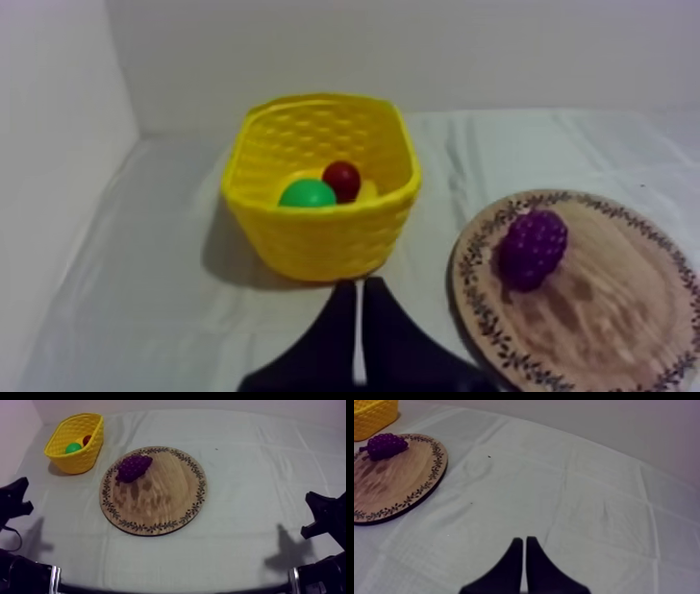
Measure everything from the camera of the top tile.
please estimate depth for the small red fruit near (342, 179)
It's 0.467 metres away.

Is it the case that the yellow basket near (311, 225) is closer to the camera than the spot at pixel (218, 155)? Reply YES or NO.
YES

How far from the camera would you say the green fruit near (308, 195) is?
The camera is 0.422 metres from the green fruit near (308, 195).

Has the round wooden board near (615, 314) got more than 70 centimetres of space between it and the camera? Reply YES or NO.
NO

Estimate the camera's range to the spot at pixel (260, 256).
Close to 0.436 metres.

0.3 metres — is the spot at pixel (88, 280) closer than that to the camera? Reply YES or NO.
NO

